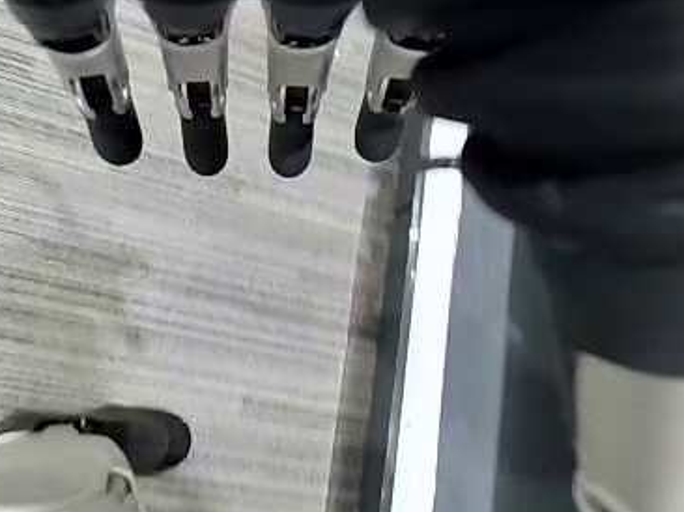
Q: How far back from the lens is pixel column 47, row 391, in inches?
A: 21.9
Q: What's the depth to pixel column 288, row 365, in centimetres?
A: 66.0
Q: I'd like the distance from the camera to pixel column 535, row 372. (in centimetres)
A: 60.7
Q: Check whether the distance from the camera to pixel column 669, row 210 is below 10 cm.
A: yes
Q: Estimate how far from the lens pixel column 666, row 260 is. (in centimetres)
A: 7.0
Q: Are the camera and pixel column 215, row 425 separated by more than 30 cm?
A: yes
